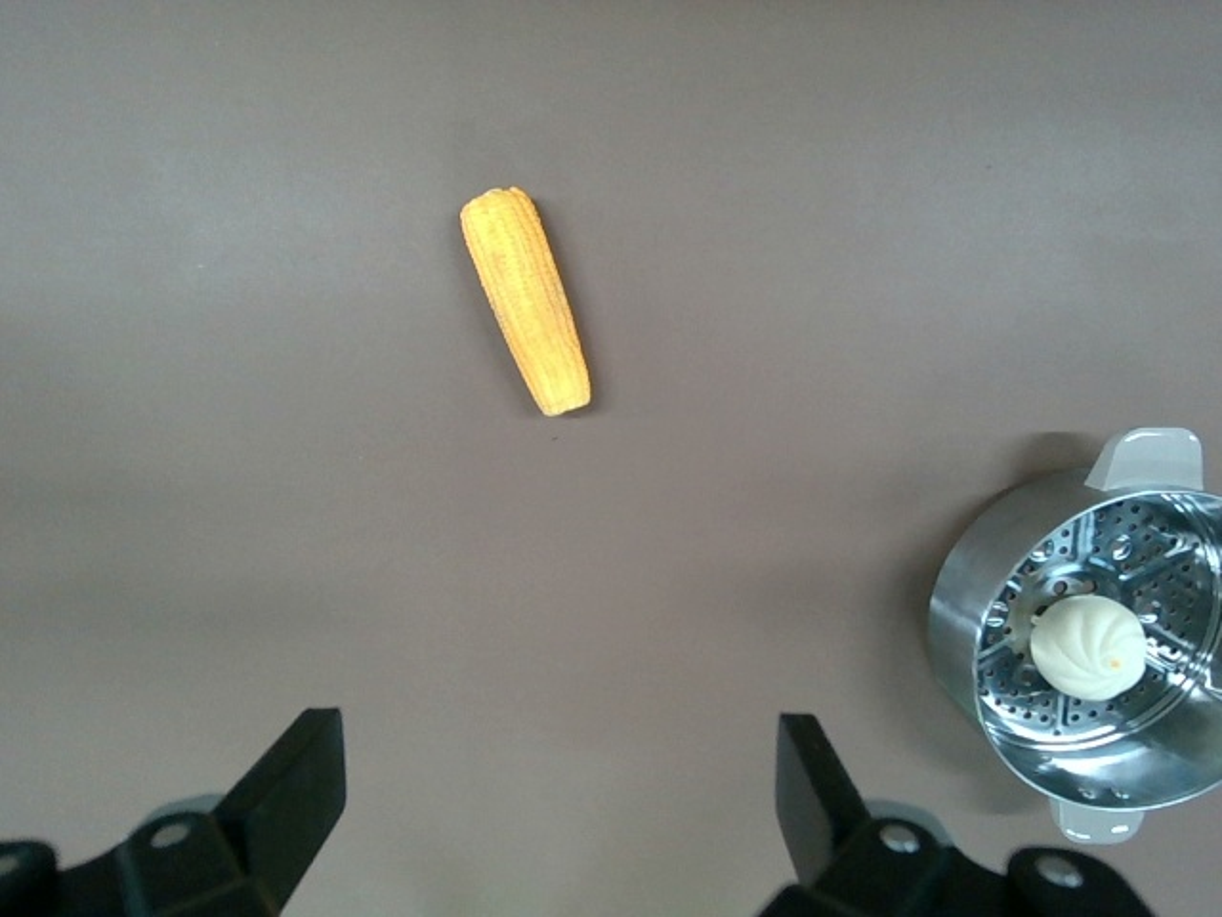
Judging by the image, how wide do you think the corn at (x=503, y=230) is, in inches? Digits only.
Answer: 1.8
